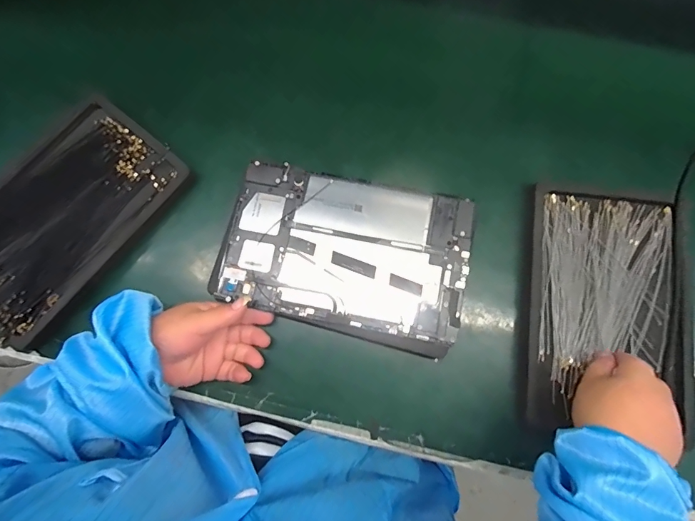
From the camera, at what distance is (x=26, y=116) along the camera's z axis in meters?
0.53

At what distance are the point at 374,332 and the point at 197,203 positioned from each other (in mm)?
242

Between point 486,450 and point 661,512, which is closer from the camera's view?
point 661,512

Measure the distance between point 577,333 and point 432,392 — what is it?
0.15m

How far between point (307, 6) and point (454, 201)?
333 mm

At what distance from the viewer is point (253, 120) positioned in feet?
1.51

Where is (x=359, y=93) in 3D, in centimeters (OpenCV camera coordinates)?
(1.5, -20.6, 49.1)

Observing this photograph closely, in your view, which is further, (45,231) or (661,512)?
(45,231)

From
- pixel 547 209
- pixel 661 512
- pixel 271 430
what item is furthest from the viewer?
pixel 547 209

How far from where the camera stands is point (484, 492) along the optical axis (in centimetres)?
100.0

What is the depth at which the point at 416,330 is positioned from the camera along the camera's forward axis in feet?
1.26

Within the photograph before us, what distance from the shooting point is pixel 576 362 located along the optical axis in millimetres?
385

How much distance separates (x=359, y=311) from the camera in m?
0.39

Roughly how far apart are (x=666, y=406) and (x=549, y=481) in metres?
0.12

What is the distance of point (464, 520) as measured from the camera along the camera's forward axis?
1.00 meters

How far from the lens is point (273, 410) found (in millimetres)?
398

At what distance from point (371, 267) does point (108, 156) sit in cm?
31.4

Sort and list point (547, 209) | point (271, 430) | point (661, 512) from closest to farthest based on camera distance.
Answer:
1. point (661, 512)
2. point (271, 430)
3. point (547, 209)

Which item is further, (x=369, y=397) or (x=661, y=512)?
(x=369, y=397)

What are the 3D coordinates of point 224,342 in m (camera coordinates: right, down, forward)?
(-0.122, 0.081, 0.392)

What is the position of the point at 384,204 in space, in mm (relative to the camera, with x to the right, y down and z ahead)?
(39, -58, 409)

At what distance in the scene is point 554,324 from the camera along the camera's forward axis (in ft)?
1.30

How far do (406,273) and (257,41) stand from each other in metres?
0.35
